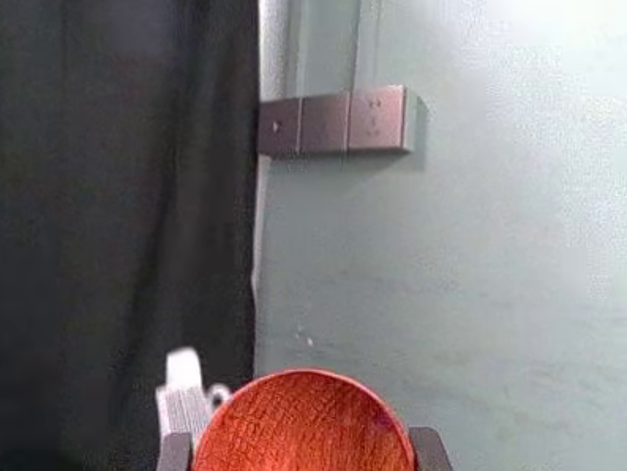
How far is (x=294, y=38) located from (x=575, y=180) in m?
0.49

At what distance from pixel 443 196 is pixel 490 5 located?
256 mm

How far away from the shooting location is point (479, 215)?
82.6 centimetres

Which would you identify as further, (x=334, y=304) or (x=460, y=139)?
(x=334, y=304)

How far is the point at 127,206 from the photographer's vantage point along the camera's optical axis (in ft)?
2.97

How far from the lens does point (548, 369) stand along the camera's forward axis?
77.1 centimetres

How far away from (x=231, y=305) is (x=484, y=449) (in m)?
0.42

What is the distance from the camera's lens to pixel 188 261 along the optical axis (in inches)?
38.15

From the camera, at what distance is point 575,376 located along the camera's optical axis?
0.75 metres

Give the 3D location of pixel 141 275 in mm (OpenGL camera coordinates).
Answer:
(-263, -62, -931)

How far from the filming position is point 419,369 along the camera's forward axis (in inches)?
34.04

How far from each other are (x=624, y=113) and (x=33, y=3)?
2.449ft

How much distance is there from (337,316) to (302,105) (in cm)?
32.3

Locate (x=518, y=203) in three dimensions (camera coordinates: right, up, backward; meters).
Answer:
(0.254, 0.041, -0.798)

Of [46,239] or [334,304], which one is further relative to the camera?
[334,304]

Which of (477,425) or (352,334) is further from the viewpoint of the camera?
(352,334)

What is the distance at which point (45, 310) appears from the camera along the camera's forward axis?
0.84m

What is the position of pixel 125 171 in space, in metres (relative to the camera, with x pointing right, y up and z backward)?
(-0.278, 0.095, -0.899)

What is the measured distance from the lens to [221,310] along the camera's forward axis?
3.258 ft

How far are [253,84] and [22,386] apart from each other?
1.880 feet

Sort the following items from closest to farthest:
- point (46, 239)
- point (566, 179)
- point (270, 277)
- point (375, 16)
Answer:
1. point (566, 179)
2. point (46, 239)
3. point (375, 16)
4. point (270, 277)

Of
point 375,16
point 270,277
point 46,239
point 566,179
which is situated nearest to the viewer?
point 566,179

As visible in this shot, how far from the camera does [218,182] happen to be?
98.1cm
